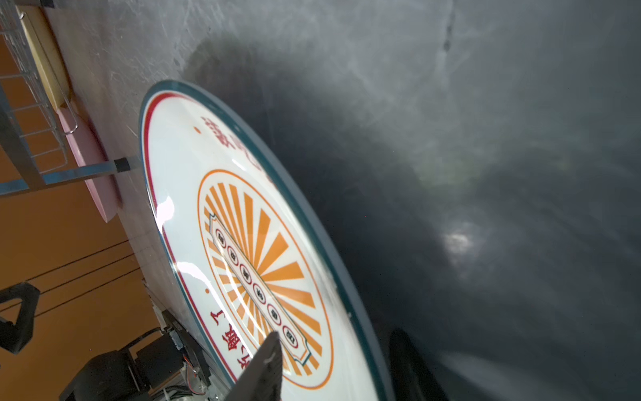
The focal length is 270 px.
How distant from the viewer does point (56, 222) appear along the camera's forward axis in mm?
634

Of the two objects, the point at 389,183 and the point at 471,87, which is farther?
the point at 389,183

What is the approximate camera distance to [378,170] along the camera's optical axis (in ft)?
0.252

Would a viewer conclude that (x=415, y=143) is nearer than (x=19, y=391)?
Yes

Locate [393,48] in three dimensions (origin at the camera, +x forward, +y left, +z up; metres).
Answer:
(0.062, -0.017, 0.034)

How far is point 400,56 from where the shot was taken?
0.201 feet

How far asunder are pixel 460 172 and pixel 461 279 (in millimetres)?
28

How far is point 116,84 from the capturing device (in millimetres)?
265

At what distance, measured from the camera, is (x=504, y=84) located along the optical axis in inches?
1.92

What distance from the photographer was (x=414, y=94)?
0.062m

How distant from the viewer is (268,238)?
0.123m

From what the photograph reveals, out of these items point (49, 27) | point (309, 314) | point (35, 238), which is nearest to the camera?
point (309, 314)

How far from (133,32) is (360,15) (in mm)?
190

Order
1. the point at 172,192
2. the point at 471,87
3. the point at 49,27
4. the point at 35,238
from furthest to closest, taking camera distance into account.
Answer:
the point at 35,238 > the point at 49,27 > the point at 172,192 > the point at 471,87

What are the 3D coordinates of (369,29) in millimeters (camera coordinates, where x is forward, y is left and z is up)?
(65, -12, 39)

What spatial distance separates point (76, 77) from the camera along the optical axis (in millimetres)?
427

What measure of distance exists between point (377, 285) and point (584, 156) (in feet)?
0.216

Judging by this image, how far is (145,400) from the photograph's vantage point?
0.434 metres

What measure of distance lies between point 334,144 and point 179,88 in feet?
0.202

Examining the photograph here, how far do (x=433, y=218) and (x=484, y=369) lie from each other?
42 millimetres

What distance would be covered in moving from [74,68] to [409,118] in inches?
21.32

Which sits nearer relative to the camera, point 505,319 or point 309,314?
point 505,319

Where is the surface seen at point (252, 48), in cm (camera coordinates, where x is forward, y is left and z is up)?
(9.9, 2.5, 5.3)
